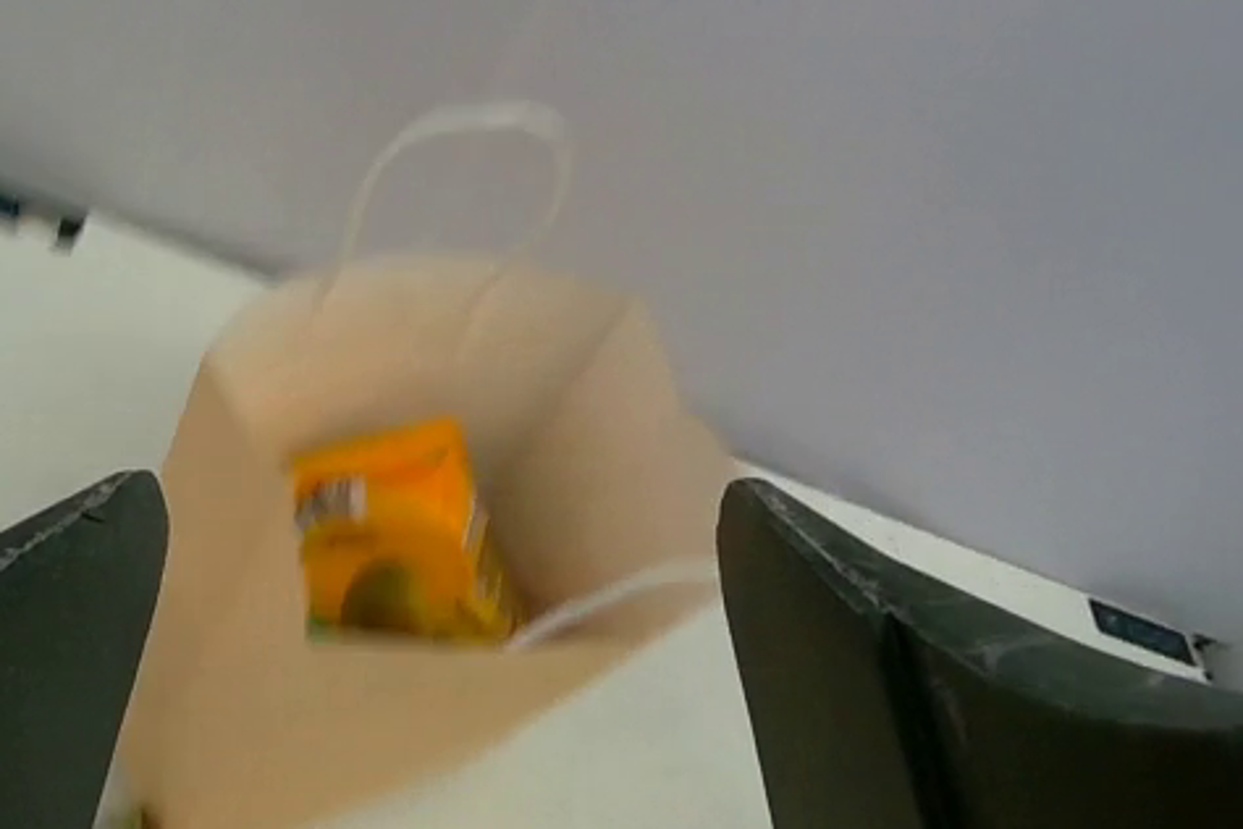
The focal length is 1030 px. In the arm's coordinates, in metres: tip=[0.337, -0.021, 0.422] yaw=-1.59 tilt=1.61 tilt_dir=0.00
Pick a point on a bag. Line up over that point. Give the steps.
Bag: at (263, 727)
Where the gripper would land: below the picture
Gap right in the picture ≈ 0.030 m
Gap up in the picture ≈ 0.054 m
Picture right, in the arm's axes = (cos(yaw), sin(yaw)) = (cos(-1.59), sin(-1.59)) = (-0.019, -1.000)
Picture up, in the arm's axes = (-sin(yaw), cos(yaw)) = (1.000, -0.019)
Move = gap right × picture right + gap up × picture up = 0.030 × (-0.019, -1.000) + 0.054 × (1.000, -0.019) = (0.053, -0.031) m
Goal = tip + move = (0.337, -0.021) + (0.053, -0.031) = (0.390, -0.052) m
Length of the move = √(0.053² + (-0.031)²) = 0.061 m
Lined up before moving (within 0.02 m)? 0.061 ≥ 0.02, so no
